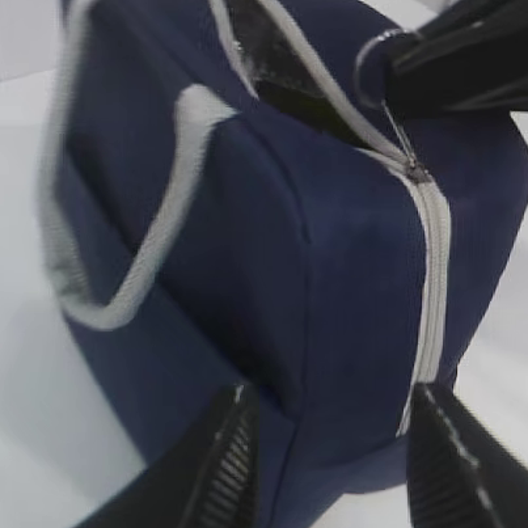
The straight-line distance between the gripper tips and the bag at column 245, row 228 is 105 mm.
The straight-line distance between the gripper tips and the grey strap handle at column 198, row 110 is 127 mm.
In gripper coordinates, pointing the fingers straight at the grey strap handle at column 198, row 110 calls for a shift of 43 mm left and 46 mm up.
